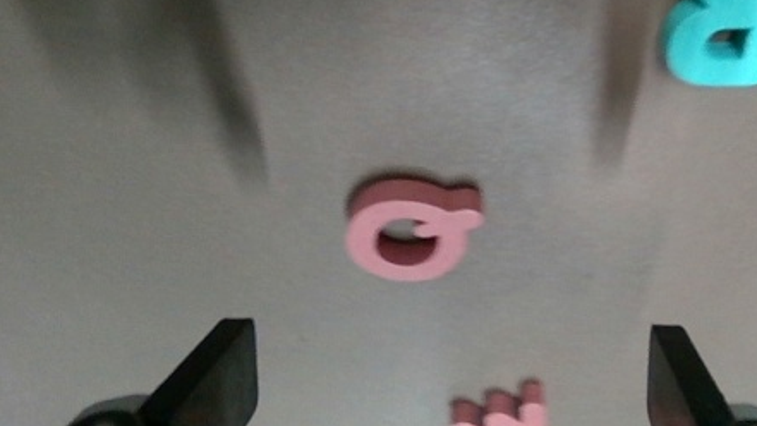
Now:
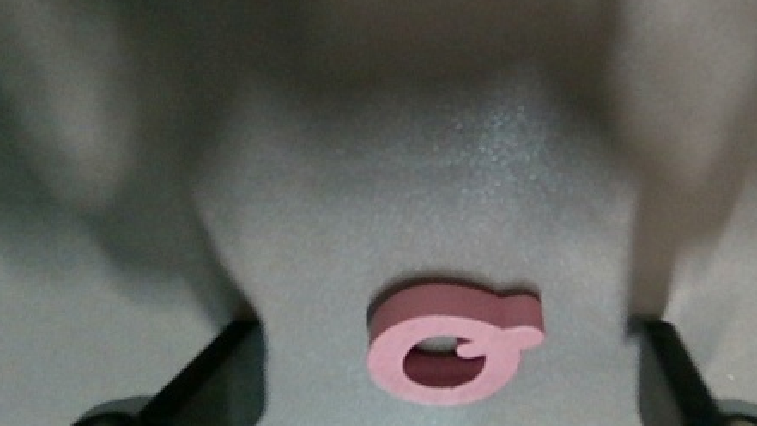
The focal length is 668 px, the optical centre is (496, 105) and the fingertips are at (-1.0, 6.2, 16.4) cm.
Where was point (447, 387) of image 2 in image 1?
[410, 265]
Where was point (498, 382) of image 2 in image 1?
[451, 260]
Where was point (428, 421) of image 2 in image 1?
[399, 297]
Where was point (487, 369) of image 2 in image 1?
[441, 248]
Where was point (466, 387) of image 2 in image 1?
[425, 265]
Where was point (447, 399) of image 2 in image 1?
[411, 276]
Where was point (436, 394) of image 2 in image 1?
[403, 271]
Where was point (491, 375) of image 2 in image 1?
[445, 254]
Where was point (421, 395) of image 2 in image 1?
[391, 272]
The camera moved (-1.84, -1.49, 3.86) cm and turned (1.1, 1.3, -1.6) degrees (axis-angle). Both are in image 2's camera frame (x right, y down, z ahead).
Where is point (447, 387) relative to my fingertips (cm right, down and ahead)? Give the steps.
Match in image 1: (410, 265)
Lens distortion: small
Without the rotation = (410, 265) rotated by (-1.1, -1.3, 1.6) degrees = (389, 276)
Disparity in y = 276 − 387 = -111 px
Pixels from centre = 276 − 105 = 171 px
Depth = (focal length × move down − pixels from centre × move ahead) / disparity = (668 × (-1.49) − 171 × 3.86) / (-111) = (-995.32 − 660.06) / (-111) = -1655.38 / (-111) = 14.9 cm
Right of the camera = (x − centre x) × depth / focal length = (447 − 496) × 14.9 / 668 = -1.1 cm
Down from the camera = (y − centre y) × depth / focal length = (387 − 105) × 14.9 / 668 = 6.3 cm
Offset = (right, down, depth) − fingertips = (-1.1, 6.3, 14.9) − (-1.0, 6.2, 16.4) = (-0.1, 0.1, -1.5) cm
Would the fingertips close on that exact spot? yes
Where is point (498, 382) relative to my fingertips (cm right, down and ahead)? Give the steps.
Match in image 1: (451, 260)
Lens distortion: small
Without the rotation = (451, 260) rotated by (-1.1, -1.3, 1.6) degrees = (431, 272)
Disparity in y = 272 − 382 = -110 px
Pixels from centre = 272 − 105 = 167 px
Depth = (focal length × move down − pixels from centre × move ahead) / disparity = (668 × (-1.49) − 167 × 3.86) / (-110) = (-995.32 − 644.62) / (-110) = -1639.94 / (-110) = 14.9 cm
Right of the camera = (x − centre x) × depth / focal length = (498 − 496) × 14.9 / 668 = 0.0 cm
Down from the camera = (y − centre y) × depth / focal length = (382 − 105) × 14.9 / 668 = 6.2 cm
Offset = (right, down, depth) − fingertips = (0.0, 6.2, 14.9) − (-1.0, 6.2, 16.4) = (1.0, 0.0, -1.5) cm
Would the fingertips close on that exact spot? yes
